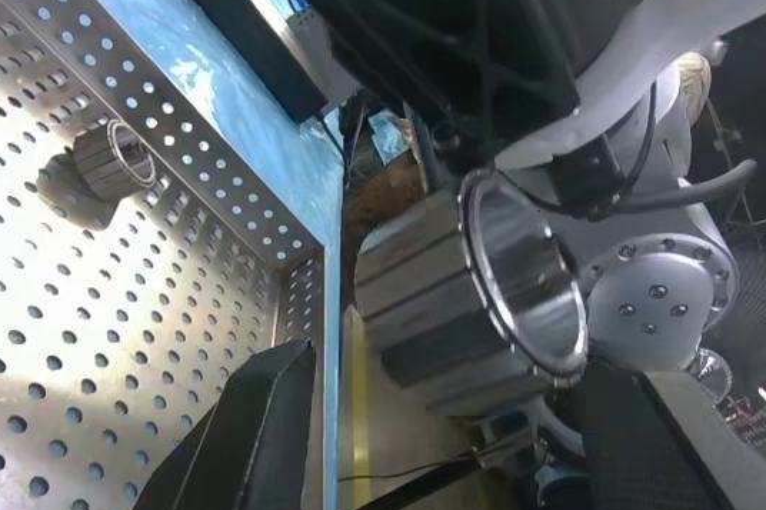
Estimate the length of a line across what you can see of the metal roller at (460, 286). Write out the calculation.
Physical span ≈ 3.3 cm
Edges: (420, 205), (518, 400)
Span in the image = sqrt((518 - 420)^2 + (400 - 205)^2) = 218 px
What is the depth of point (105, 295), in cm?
23.5
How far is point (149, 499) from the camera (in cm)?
6.7
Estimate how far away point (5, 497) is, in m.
0.157
